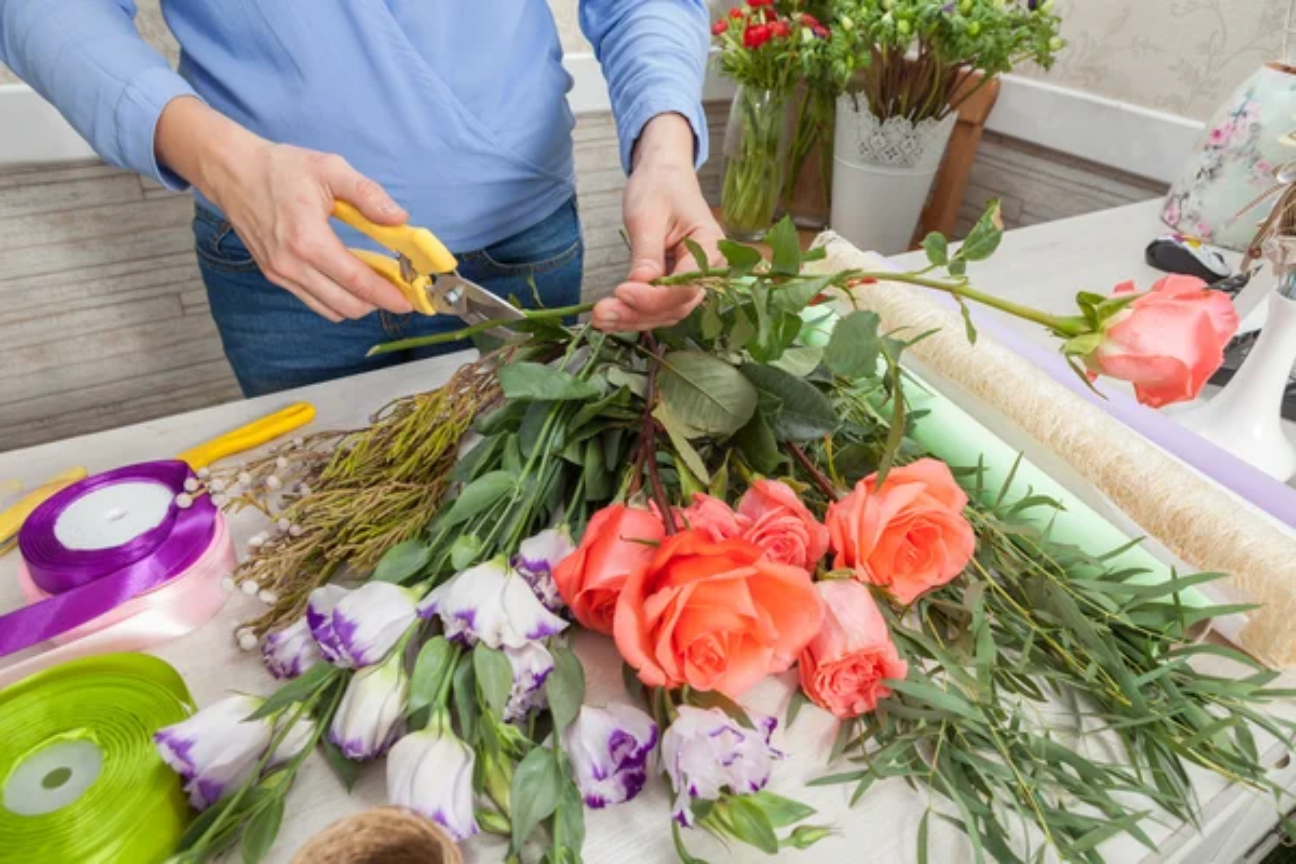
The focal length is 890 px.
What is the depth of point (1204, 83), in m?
1.139
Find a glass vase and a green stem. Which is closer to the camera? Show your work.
Glass vase: pixel (754, 163), depth ~ 129.0 cm
Green stem: pixel (478, 329), depth ~ 60.4 cm
Compare the depths: 60.4 < 129.0
Closer: green stem
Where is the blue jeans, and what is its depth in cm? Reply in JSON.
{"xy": [338, 351], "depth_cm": 84.2}
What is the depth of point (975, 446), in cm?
61.0
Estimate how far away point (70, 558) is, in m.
0.518
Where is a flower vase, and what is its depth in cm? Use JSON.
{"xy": [882, 173], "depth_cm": 122.1}
